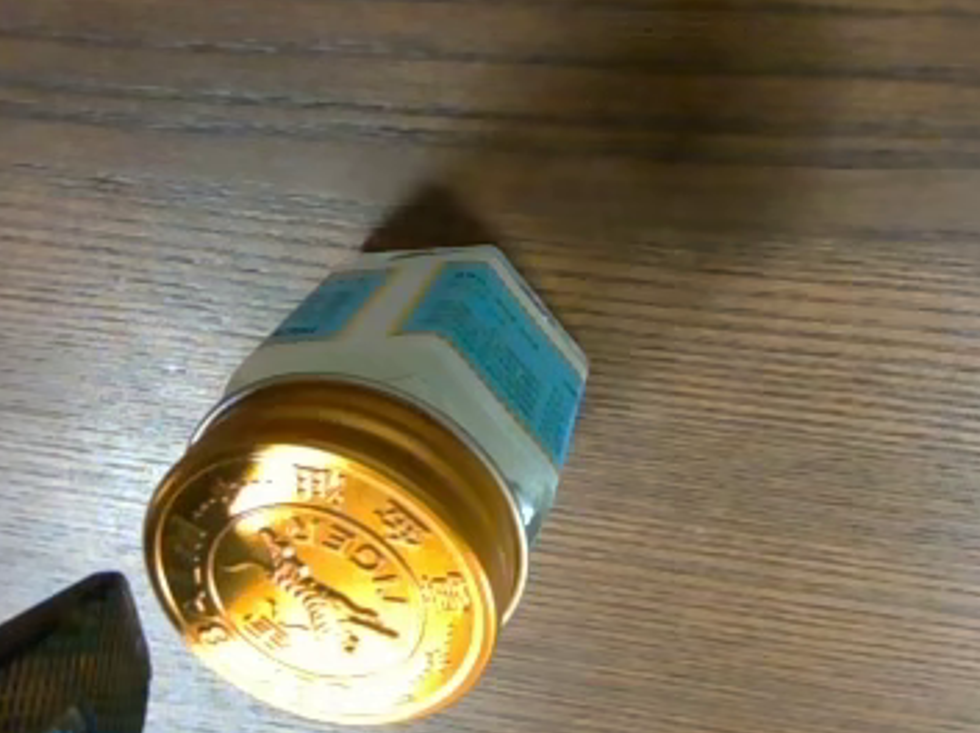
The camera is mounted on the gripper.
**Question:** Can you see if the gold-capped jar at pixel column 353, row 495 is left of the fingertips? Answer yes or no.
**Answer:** Yes.

